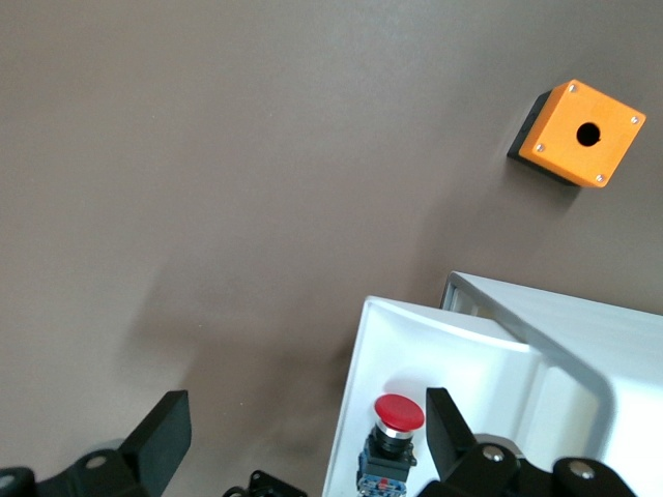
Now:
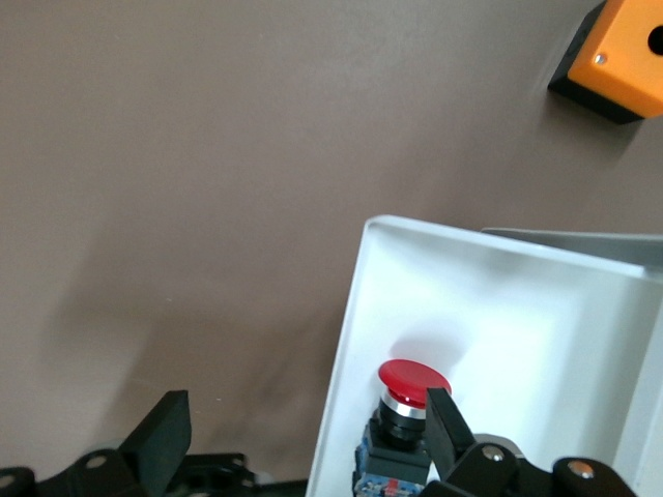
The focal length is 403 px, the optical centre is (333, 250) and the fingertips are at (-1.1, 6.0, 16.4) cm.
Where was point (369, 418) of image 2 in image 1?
[368, 434]
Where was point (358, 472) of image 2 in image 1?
[361, 472]
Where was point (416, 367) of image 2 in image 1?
[402, 400]
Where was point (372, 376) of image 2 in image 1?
[370, 406]
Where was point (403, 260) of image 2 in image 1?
[393, 324]
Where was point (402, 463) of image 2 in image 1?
[390, 467]
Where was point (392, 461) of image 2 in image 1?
[383, 466]
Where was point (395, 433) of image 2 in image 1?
[385, 447]
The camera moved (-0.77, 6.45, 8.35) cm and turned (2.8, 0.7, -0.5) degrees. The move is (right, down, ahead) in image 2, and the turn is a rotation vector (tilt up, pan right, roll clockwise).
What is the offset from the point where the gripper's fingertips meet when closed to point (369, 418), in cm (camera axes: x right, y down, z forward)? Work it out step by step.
In image 1: (368, 434)
Lens distortion: small
Without the rotation = (368, 434) rotated by (-2.8, -0.7, 0.5) degrees = (362, 458)
Parallax in y = 458 − 418 = 40 px
Pixels from centre = 458 − 250 = 208 px
Depth = (focal length × move down − pixels from centre × move ahead) ÷ parallax = (403 × 6.45 − 208 × 8.35) ÷ 40 = (2599.35 − 1736.8) ÷ 40 = 862.55 ÷ 40 = 21.6 cm
Right of the camera = (x − centre x) × depth ÷ focal length = (369 − 333) × 21.6 ÷ 403 = 1.9 cm
Down from the camera = (y − centre y) × depth ÷ focal length = (418 − 250) × 21.6 ÷ 403 = 9.0 cm
Offset = (right, down, depth) − fingertips = (1.9, 9.0, 21.6) − (-1.1, 6.0, 16.4) = (3.0, 3.0, 5.2) cm
Between the fingers? no
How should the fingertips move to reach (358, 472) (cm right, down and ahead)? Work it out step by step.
In image 1: (361, 472)
Lens distortion: small
Without the rotation = (361, 472) rotated by (-2.8, -0.7, 0.5) degrees = (355, 498)
Parallax in y = 498 − 472 = 26 px
Pixels from centre = 498 − 250 = 248 px
Depth = (focal length × move down − pixels from centre × move ahead) ÷ parallax = (403 × 6.45 − 248 × 8.35) ÷ 26 = (2599.35 − 2070.8) ÷ 26 = 528.55 ÷ 26 = 20.3 cm
Right of the camera ≈ 1.3 cm
Down from the camera ≈ 11.3 cm
Offset = (right, down, depth) − fingertips = (1.3, 11.3, 20.3) − (-1.1, 6.0, 16.4) = (2.4, 5.3, 3.9) cm
Between the fingers? no
